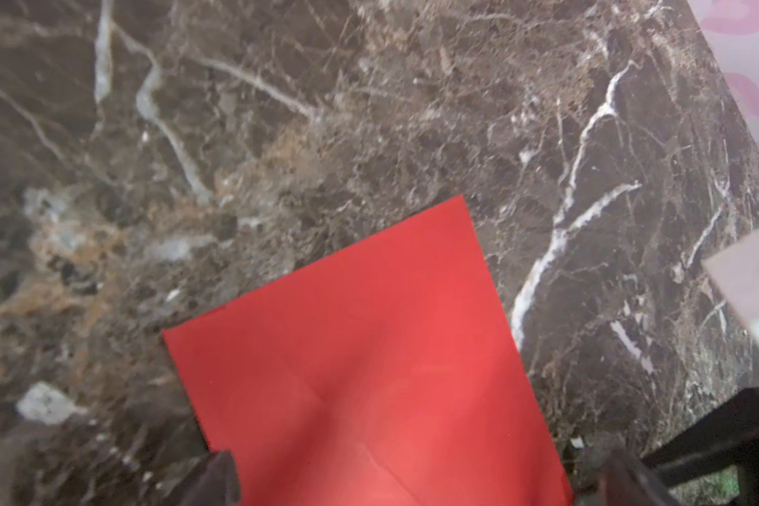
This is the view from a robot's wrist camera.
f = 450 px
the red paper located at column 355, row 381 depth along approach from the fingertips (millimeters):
40
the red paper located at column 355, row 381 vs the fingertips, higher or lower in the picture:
higher
